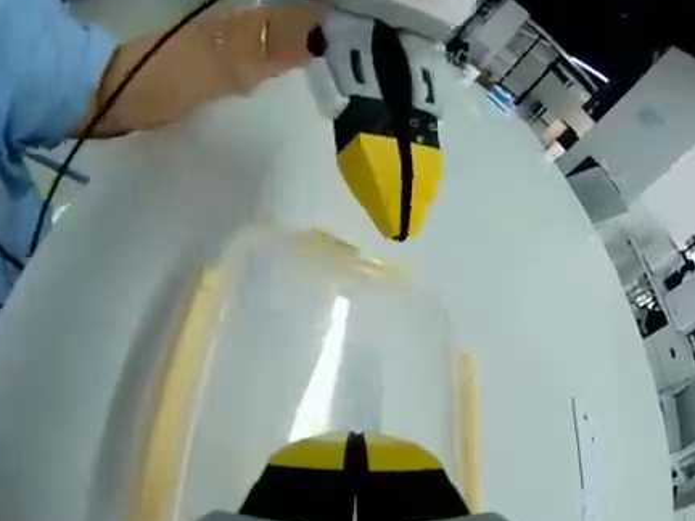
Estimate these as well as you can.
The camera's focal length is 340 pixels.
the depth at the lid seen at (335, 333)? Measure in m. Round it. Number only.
0.24
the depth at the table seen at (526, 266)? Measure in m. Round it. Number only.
0.47
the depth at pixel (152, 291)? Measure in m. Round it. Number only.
0.19
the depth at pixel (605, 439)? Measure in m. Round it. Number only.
0.33
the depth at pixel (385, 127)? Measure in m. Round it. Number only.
0.15
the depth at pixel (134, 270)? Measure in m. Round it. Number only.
0.19
